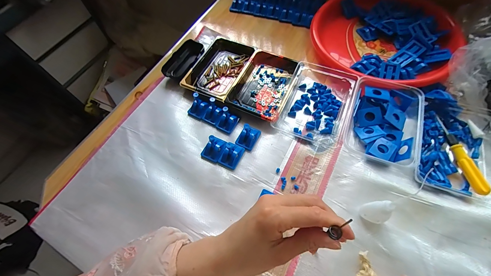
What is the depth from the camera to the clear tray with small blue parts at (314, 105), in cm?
43.6
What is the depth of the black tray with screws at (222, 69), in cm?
49.5
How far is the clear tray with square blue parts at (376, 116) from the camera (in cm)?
39.8
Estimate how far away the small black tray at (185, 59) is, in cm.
51.0
